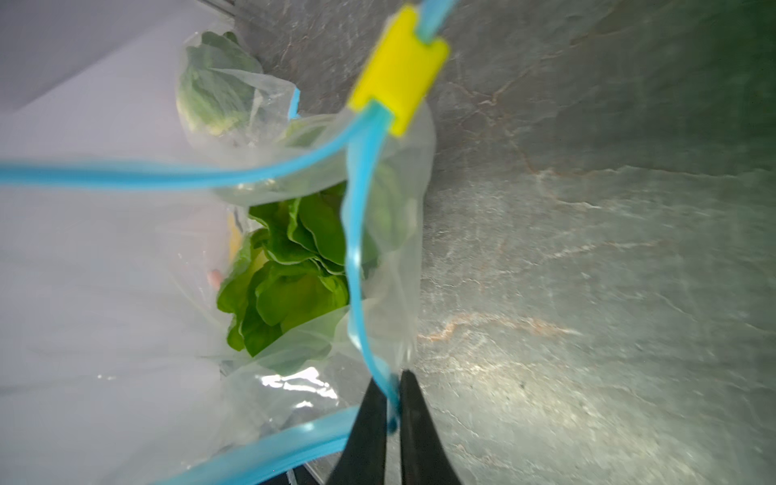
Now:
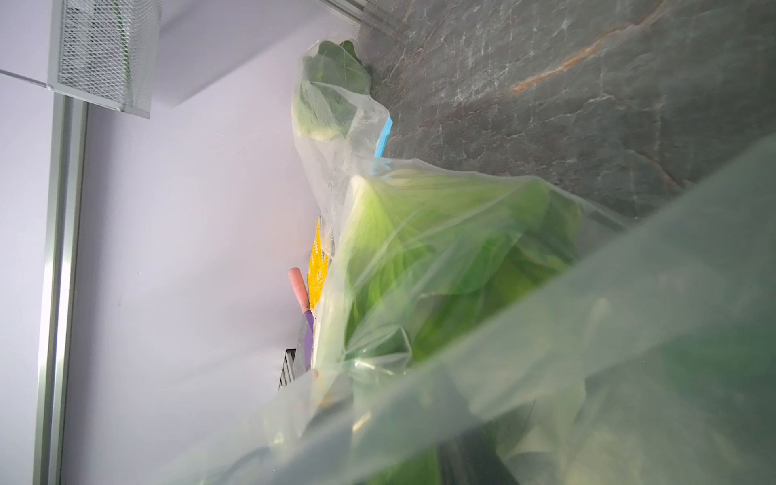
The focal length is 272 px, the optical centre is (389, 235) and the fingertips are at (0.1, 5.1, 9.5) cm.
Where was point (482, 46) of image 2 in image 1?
[356, 30]
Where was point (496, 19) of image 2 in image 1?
[362, 11]
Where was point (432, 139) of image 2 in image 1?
[332, 106]
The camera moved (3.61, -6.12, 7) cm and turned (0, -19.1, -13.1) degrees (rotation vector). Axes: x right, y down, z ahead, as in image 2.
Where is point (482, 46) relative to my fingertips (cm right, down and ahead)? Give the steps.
Same point in image 1: (356, 30)
Lens distortion: small, but non-square pixels can throw off triangulation
Depth ≈ 22.4 cm
Right of the camera ≈ 7.7 cm
Down from the camera ≈ -14.6 cm
Offset = (right, down, depth) − fingertips = (7.7, -14.6, 22.4) − (0.1, 5.1, 9.5) = (7.6, -19.7, 12.9) cm
Between the fingers? no
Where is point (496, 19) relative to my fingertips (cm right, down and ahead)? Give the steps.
Same point in image 1: (362, 11)
Lens distortion: small, but non-square pixels can throw off triangulation
Depth ≈ 21.4 cm
Right of the camera ≈ 8.4 cm
Down from the camera ≈ -15.9 cm
Offset = (right, down, depth) − fingertips = (8.4, -15.9, 21.4) − (0.1, 5.1, 9.5) = (8.3, -21.0, 11.9) cm
Between the fingers? no
